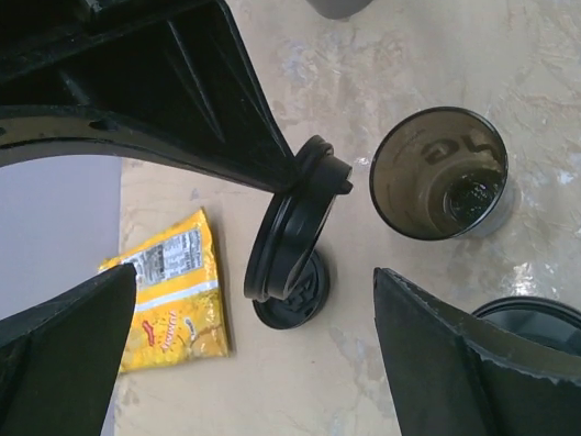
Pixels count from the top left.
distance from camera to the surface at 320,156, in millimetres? Estimated at 197 millimetres.
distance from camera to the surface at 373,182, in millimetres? Estimated at 302 millimetres.
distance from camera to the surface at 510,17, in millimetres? Estimated at 357 millimetres.
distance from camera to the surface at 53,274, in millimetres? Estimated at 570 millimetres.
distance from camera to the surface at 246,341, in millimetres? Estimated at 466 millimetres.
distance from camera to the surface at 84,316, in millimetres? Estimated at 105 millimetres.
